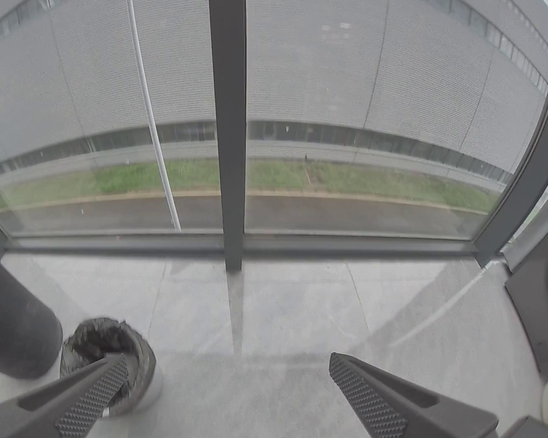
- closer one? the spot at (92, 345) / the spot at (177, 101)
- the spot at (92, 345)
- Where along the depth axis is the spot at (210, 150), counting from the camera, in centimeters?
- approx. 69.5 cm
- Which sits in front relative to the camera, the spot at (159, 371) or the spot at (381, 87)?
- the spot at (159, 371)
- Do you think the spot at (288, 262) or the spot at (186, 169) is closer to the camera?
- the spot at (186, 169)
